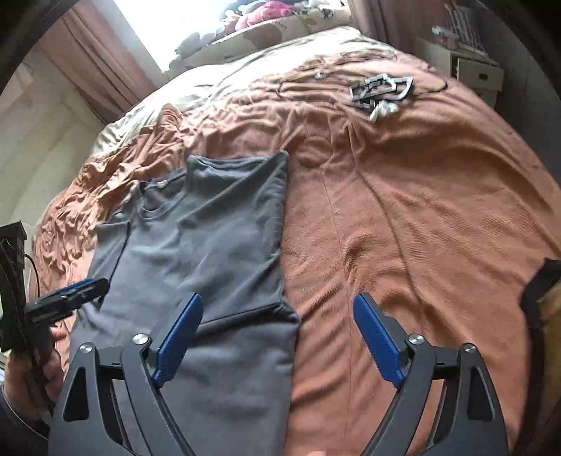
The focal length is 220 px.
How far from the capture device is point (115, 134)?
0.70m

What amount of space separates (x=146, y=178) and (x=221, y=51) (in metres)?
1.04

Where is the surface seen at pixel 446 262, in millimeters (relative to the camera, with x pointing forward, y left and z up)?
(180, -174, -29)

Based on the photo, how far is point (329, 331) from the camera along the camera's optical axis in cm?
19.5

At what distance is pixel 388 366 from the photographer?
7.1 cm

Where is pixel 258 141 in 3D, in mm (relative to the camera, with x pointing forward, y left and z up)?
(339, 30, 151)

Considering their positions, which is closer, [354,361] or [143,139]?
[354,361]

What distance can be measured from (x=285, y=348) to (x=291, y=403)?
0.06 m

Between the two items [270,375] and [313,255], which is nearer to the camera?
[270,375]

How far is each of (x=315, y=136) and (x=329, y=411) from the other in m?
0.34

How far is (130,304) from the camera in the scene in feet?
0.92

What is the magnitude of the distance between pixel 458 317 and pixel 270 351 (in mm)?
185

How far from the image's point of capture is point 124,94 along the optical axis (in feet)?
3.20

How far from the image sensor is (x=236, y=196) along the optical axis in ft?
0.98

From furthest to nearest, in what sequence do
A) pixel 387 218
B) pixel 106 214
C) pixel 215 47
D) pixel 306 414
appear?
pixel 215 47 > pixel 106 214 > pixel 387 218 > pixel 306 414

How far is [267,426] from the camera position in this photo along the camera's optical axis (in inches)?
6.02

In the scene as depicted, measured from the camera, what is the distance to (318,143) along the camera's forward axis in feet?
0.98

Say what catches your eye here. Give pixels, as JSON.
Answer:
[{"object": "dark sleeve", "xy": [18, 428]}, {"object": "thin black cable", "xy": [37, 276]}]
